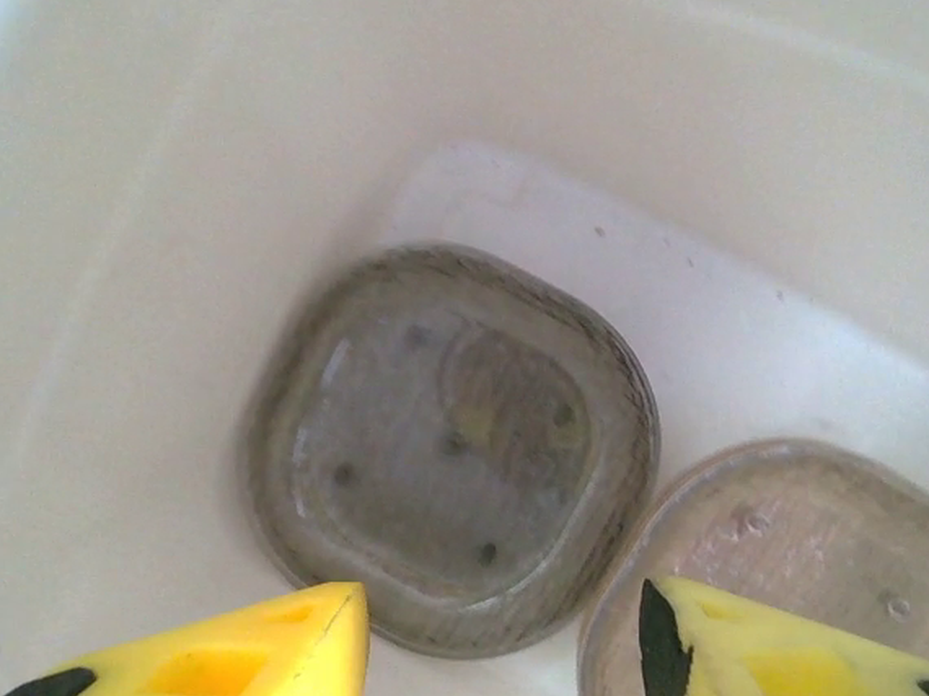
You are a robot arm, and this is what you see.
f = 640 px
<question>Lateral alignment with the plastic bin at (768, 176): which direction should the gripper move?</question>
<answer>right</answer>
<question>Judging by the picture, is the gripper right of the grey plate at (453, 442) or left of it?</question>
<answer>right</answer>
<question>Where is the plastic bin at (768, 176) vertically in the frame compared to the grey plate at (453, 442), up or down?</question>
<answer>up</answer>
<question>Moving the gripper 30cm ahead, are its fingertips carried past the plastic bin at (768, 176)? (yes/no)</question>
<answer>yes</answer>
